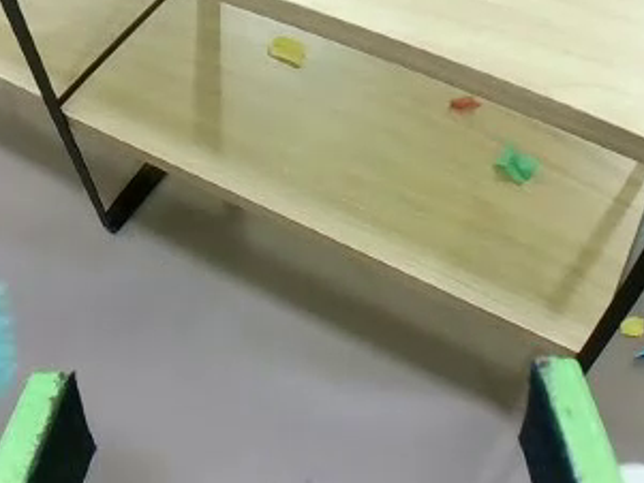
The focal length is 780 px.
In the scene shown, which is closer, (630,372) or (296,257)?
(630,372)

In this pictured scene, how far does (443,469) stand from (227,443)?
0.162 metres

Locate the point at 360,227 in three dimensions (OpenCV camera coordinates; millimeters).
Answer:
(24, -8, 474)

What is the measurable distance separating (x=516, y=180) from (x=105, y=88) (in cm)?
30.0

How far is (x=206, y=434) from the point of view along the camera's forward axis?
57.3 centimetres

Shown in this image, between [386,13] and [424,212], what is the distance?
0.585ft

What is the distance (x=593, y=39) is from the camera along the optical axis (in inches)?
12.35

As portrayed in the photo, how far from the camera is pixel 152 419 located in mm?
580

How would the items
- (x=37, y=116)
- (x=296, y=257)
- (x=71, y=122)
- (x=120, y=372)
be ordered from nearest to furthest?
(x=71, y=122) → (x=120, y=372) → (x=296, y=257) → (x=37, y=116)

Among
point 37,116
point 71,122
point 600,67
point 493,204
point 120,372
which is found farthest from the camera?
point 37,116

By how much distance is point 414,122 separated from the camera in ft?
1.697

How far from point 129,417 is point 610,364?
381 millimetres

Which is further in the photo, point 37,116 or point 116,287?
point 37,116

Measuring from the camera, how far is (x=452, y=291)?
44.9 cm

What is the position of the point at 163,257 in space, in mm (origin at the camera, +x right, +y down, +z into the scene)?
(-136, 15, 657)

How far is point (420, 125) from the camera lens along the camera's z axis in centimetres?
51.6

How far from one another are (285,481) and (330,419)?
59mm

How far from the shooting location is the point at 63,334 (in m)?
0.619

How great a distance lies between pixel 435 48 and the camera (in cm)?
31.2

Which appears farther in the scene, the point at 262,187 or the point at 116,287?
the point at 116,287

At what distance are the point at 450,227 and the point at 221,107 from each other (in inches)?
7.12

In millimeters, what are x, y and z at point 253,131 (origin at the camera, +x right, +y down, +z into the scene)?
(-46, -74, 517)

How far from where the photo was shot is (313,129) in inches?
20.36
